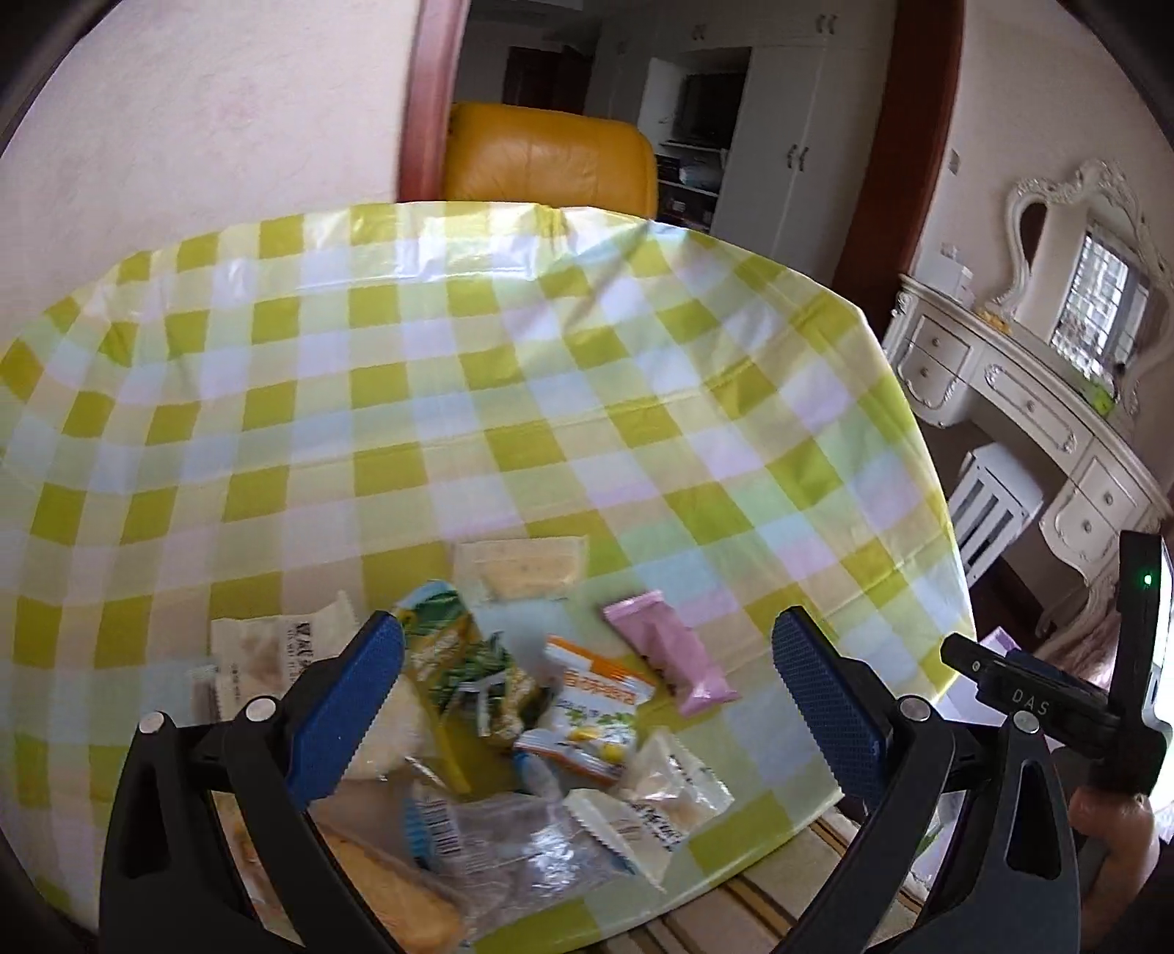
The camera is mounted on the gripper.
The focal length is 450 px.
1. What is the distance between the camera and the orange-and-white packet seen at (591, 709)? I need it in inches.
Approx. 7.5in.
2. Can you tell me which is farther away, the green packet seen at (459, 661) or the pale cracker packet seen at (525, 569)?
The pale cracker packet.
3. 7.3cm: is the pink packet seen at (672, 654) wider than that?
No.
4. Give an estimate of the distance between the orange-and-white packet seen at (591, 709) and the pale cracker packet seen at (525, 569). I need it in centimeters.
Approx. 9.7cm.
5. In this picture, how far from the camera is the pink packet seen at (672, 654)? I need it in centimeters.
Approx. 22.8cm.
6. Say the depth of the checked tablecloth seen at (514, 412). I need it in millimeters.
Approx. 401mm.
